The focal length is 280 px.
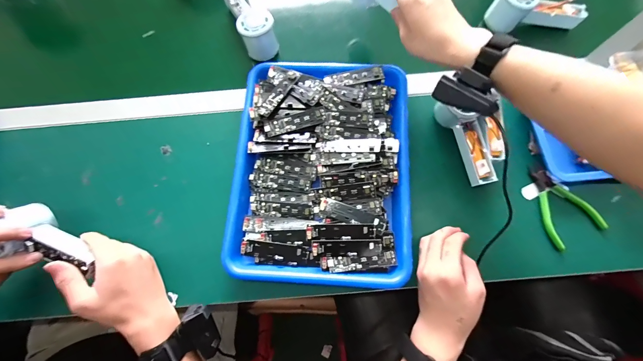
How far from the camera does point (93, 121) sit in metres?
0.47

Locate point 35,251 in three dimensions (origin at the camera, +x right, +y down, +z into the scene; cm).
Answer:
(-35.6, 8.8, 34.8)

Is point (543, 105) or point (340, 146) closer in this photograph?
point (543, 105)

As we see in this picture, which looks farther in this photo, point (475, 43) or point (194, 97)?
point (194, 97)

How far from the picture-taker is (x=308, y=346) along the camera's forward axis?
996 mm

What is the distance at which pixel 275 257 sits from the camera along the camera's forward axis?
38.3 centimetres

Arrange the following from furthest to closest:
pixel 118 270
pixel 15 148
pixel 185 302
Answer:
pixel 15 148
pixel 185 302
pixel 118 270

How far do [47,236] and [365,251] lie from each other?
410mm

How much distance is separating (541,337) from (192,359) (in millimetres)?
498

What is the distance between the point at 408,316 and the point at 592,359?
252 mm

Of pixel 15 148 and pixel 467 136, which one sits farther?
pixel 15 148

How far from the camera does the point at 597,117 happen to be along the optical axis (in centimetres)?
25.7

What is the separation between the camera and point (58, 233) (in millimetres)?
367

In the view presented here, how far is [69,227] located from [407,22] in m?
0.53

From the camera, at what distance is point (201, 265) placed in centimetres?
43.1

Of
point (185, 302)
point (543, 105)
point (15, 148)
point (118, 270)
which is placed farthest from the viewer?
point (15, 148)

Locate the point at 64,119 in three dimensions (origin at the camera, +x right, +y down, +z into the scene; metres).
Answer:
(-0.440, -0.104, 0.478)

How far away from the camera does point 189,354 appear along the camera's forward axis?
0.37 m

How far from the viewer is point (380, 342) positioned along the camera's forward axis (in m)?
0.44

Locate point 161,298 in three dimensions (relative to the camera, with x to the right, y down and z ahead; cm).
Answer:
(-21.3, 15.8, 37.4)

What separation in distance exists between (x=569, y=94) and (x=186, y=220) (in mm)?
504

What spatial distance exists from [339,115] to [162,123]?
0.29 m

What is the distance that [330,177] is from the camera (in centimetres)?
39.2
